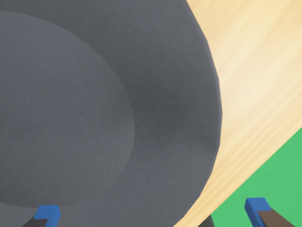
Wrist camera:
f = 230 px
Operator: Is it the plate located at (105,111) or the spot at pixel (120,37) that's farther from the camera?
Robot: the plate located at (105,111)
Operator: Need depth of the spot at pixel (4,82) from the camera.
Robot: 5.6 inches
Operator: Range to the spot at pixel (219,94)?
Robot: 5.2 inches
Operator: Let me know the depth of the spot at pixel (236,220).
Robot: 43.9 inches
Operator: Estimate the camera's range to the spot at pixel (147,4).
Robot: 4.5 inches
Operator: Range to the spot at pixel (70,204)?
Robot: 7.5 inches
